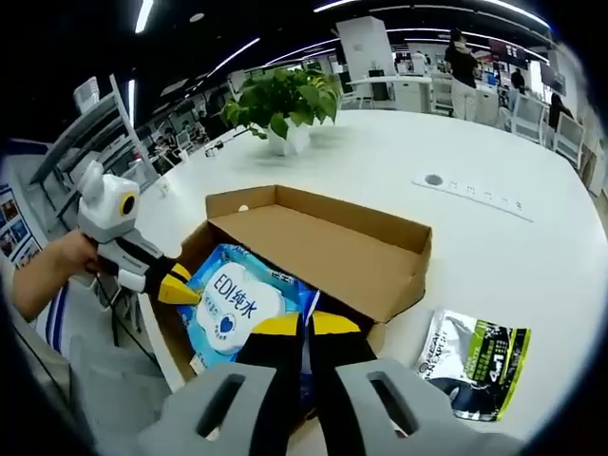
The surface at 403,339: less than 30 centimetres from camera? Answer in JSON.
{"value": true}
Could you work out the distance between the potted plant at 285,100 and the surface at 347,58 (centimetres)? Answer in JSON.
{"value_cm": 549.3}
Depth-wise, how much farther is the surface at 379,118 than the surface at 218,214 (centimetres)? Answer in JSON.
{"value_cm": 41.5}
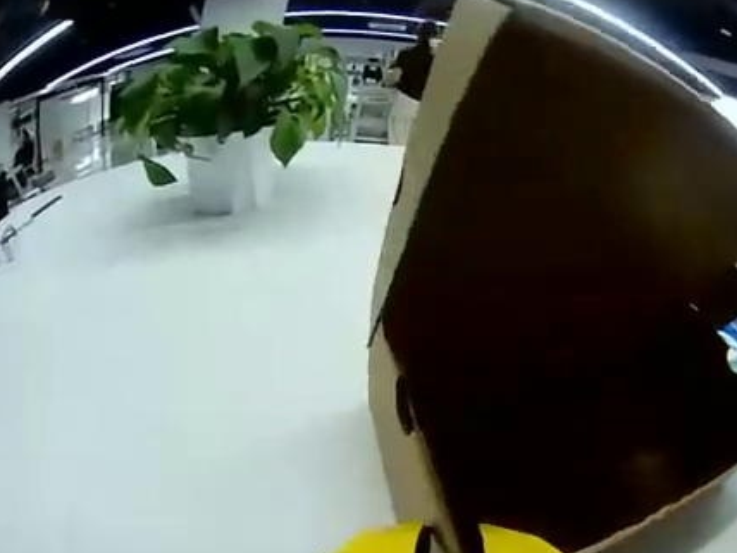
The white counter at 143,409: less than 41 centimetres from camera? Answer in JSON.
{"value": true}
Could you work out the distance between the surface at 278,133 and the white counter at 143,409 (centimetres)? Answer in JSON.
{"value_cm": 33.2}
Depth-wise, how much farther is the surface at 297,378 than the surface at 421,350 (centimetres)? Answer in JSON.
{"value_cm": 5.2}
